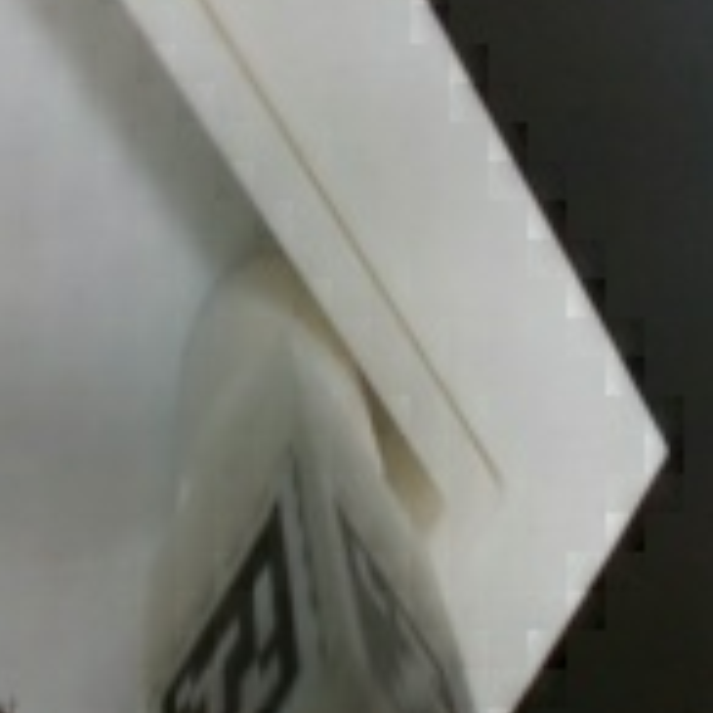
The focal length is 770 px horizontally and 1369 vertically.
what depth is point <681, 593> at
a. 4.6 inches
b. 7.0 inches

b. 7.0 inches

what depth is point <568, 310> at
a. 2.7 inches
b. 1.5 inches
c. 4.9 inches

c. 4.9 inches

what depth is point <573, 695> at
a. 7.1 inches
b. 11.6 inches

a. 7.1 inches

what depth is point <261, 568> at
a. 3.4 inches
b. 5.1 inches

a. 3.4 inches

